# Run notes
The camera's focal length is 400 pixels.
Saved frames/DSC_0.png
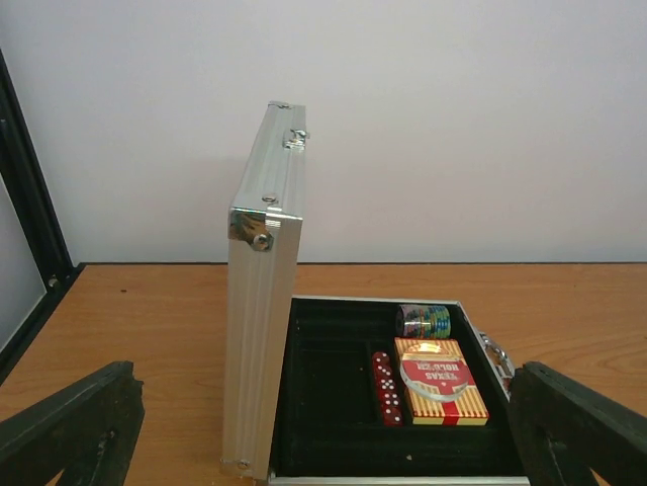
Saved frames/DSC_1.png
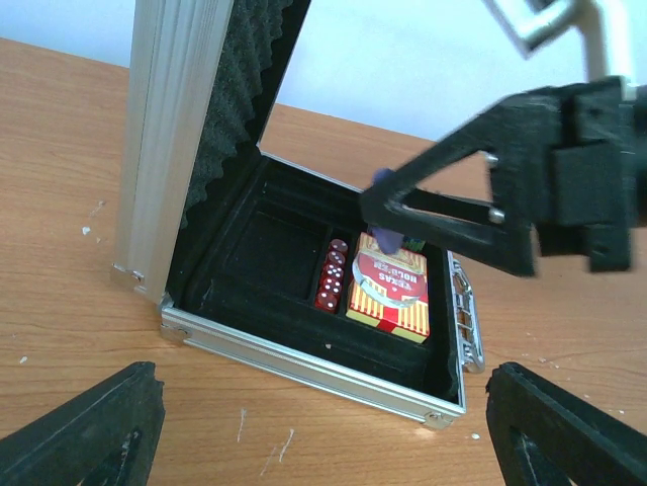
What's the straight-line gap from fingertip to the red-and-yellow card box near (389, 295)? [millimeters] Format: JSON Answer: {"result_mm": 220}
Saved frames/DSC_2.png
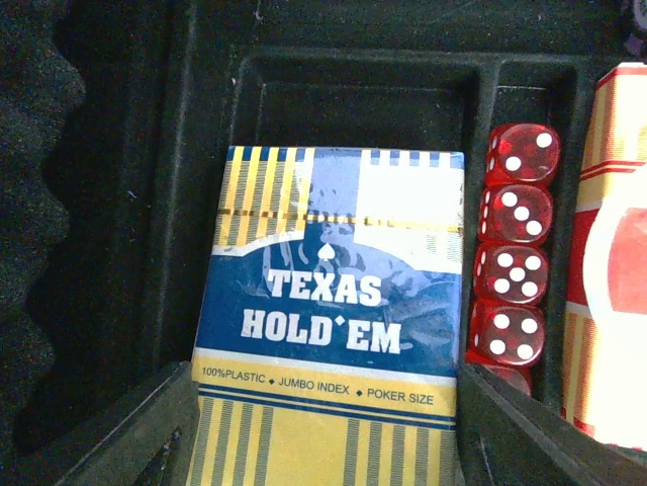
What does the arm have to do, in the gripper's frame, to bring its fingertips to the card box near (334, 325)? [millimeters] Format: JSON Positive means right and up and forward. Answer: {"right_mm": 2, "up_mm": 15, "forward_mm": 5}
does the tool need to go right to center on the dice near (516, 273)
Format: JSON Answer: {"result": true}
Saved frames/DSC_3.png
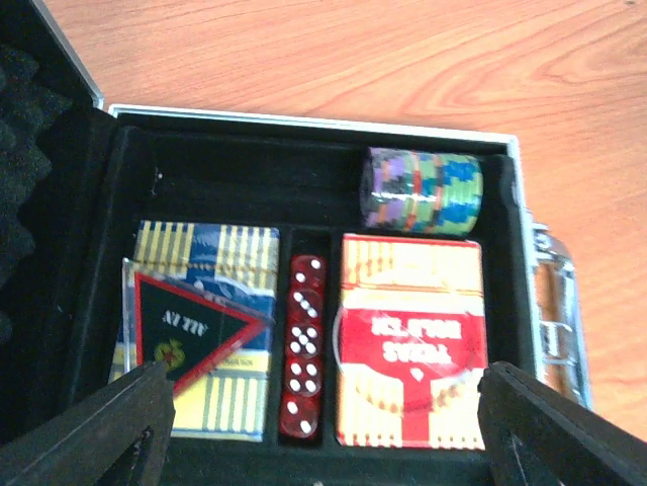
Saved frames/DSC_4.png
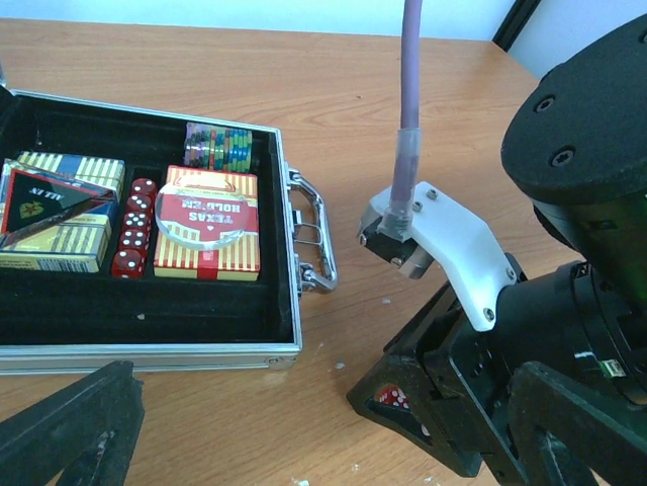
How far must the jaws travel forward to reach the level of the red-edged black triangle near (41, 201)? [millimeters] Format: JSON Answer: {"result_mm": 154}
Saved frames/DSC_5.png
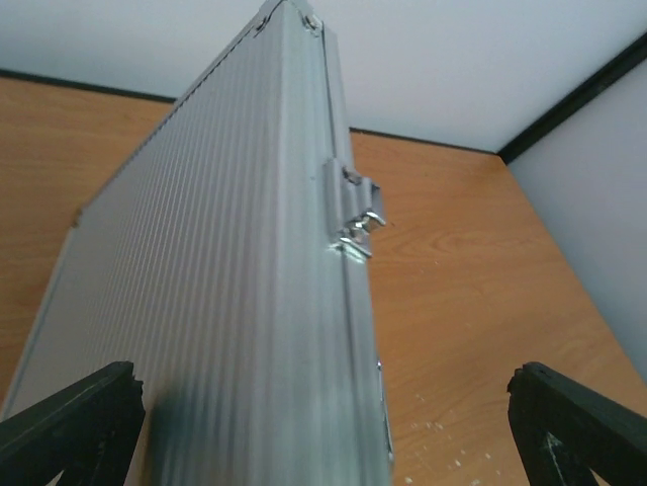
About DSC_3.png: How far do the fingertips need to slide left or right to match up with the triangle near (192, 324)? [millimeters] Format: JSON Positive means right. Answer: {"right_mm": -56}
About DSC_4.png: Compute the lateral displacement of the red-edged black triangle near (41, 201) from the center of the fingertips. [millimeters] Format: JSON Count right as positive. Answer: {"right_mm": -173}
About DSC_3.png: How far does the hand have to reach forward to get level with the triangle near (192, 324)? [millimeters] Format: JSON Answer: {"result_mm": 65}
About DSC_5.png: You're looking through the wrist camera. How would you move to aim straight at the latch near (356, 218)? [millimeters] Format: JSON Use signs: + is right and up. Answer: {"right_mm": 7, "up_mm": 37}
